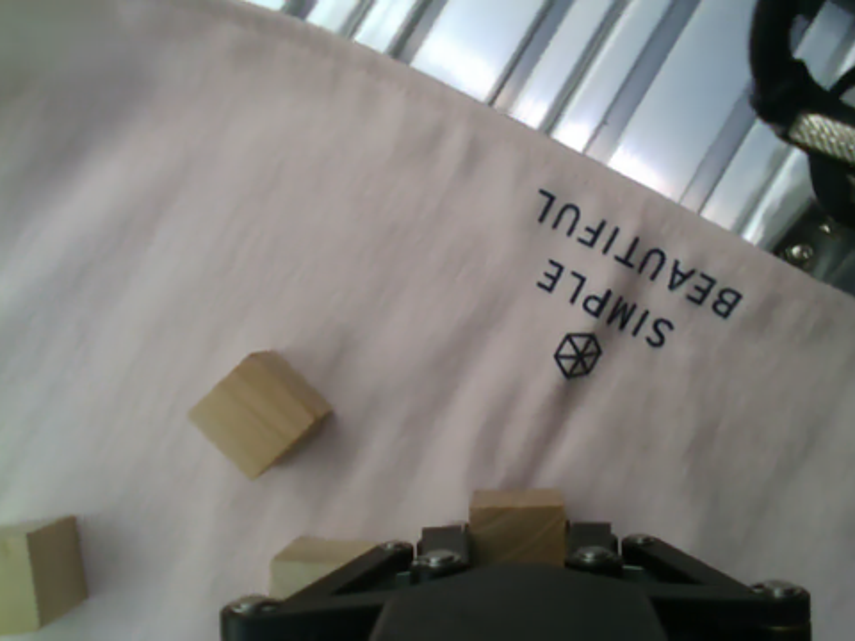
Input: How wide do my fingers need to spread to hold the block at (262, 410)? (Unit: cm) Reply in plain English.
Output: I'd say 3.4 centimetres.
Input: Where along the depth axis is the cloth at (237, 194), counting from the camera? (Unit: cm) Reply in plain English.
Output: Roughly 28.7 centimetres.
